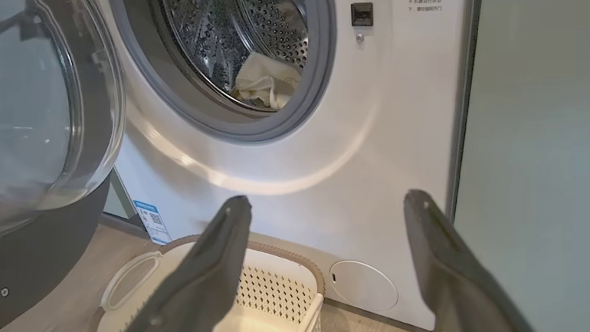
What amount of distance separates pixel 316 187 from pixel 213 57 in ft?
1.054

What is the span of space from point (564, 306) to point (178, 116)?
1.883ft

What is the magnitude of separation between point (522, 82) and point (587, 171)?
106 millimetres

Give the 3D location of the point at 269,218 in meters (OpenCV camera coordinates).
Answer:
(-0.039, 0.082, 0.586)

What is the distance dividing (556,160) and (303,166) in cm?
29.5

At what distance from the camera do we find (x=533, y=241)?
38.6 centimetres

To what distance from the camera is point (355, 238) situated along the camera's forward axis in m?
0.518

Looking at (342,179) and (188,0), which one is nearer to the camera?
(342,179)

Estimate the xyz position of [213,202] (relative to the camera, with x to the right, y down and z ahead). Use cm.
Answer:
(-13.3, 6.0, 63.1)

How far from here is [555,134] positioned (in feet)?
1.034

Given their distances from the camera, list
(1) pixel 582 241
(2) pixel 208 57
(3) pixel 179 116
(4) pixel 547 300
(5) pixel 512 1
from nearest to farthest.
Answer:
(5) pixel 512 1, (1) pixel 582 241, (4) pixel 547 300, (3) pixel 179 116, (2) pixel 208 57

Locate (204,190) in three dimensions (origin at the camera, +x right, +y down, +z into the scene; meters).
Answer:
(-0.145, 0.040, 0.626)

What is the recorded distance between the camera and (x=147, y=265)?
1.985ft

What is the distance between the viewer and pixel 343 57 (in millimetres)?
394

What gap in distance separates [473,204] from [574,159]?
0.110 meters

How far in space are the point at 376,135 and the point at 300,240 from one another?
0.784ft

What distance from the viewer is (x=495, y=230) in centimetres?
40.1

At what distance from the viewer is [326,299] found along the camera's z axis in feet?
2.197

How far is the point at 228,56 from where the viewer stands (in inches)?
27.00

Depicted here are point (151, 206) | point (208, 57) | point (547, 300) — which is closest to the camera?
point (547, 300)

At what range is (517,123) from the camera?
0.327 metres

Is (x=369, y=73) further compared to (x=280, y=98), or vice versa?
(x=280, y=98)

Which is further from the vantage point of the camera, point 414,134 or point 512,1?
point 414,134
